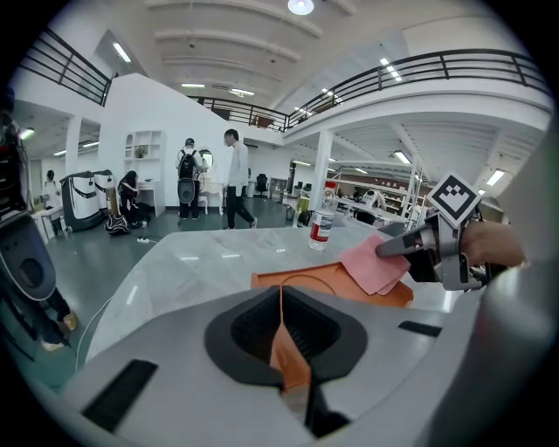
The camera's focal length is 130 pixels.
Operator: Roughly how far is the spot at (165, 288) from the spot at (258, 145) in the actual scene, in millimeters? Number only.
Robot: 5493
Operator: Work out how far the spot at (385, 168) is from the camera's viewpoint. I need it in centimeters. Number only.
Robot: 204.1
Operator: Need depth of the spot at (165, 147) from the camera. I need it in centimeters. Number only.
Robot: 211.0
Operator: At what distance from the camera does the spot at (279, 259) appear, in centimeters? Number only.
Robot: 35.9
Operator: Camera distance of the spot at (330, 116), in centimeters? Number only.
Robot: 243.0
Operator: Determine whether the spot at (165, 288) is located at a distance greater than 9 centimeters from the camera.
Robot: yep
